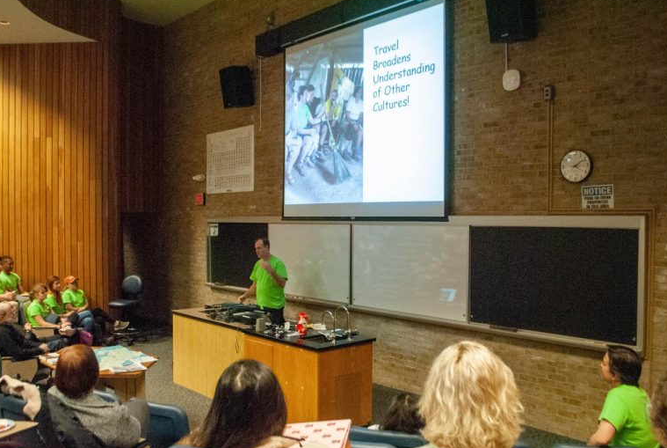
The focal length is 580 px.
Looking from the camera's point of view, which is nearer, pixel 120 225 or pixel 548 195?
pixel 548 195

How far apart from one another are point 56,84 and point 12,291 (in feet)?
10.1

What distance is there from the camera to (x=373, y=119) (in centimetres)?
601

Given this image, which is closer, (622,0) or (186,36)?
(622,0)

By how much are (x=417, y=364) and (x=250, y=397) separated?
4.14 meters

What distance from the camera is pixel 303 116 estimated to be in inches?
274

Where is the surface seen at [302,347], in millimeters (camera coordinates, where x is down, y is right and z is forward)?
(958, -240, 4460)

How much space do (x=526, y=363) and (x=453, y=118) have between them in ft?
7.48

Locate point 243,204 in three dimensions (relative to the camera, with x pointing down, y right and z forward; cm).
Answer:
(-27, -125, 800)

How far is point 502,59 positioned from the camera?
199 inches

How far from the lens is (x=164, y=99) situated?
9594mm

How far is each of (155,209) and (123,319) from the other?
1899 mm

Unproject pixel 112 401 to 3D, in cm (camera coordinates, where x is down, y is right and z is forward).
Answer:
(83, -104, 266)

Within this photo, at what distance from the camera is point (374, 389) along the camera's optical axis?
5.97m

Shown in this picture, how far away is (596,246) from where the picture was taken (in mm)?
4386

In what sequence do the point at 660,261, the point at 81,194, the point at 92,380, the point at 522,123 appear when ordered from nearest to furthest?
the point at 92,380, the point at 660,261, the point at 522,123, the point at 81,194

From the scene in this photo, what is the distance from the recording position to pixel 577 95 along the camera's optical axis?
458 centimetres

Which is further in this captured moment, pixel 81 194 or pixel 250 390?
pixel 81 194

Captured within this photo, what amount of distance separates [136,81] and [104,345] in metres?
4.28

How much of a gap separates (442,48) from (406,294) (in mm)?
2355

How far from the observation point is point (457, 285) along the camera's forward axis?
526 centimetres

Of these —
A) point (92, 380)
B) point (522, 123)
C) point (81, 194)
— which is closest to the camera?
point (92, 380)

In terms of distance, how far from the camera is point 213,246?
27.6 ft
